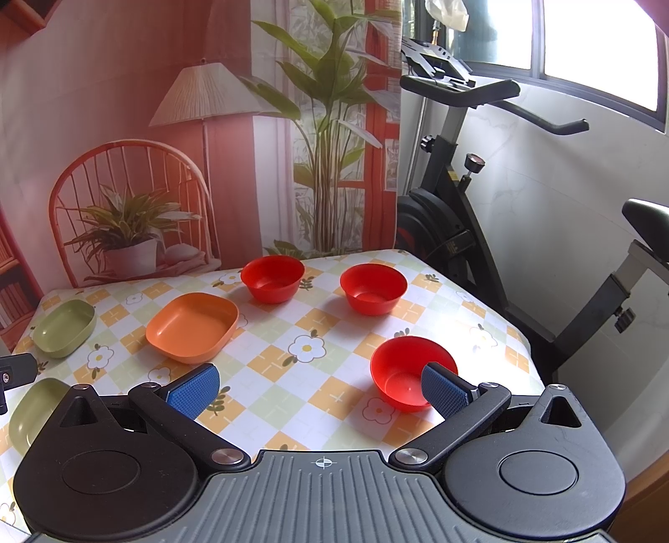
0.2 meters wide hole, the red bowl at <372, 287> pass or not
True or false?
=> True
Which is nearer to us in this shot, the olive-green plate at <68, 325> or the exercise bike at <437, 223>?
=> olive-green plate
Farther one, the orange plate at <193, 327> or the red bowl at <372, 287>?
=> red bowl
